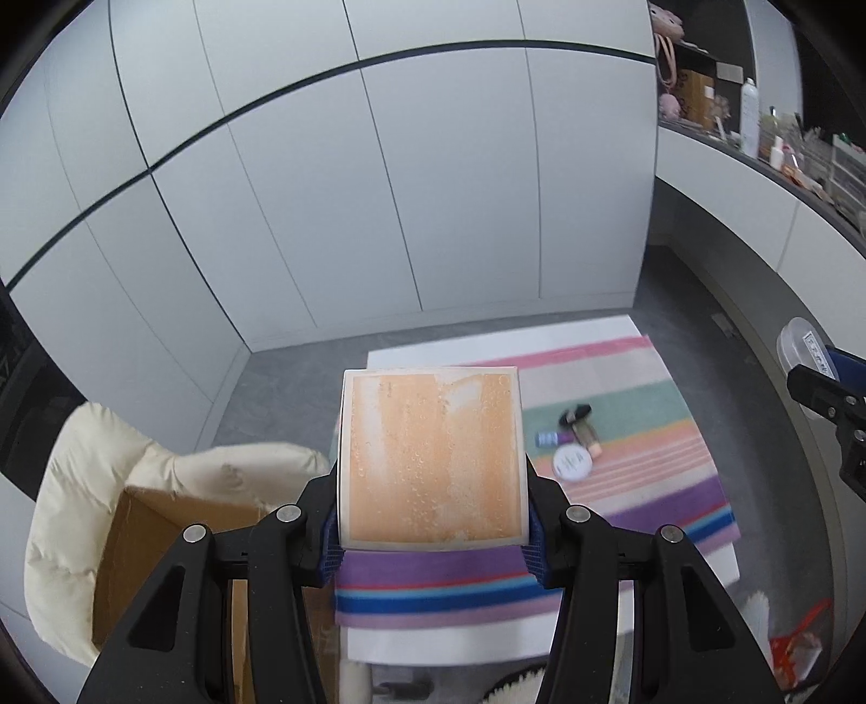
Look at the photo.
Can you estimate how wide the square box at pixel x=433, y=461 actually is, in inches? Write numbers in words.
two inches
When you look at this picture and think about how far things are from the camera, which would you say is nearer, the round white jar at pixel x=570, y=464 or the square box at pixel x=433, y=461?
the square box
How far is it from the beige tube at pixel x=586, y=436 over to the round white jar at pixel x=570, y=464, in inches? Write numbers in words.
two inches
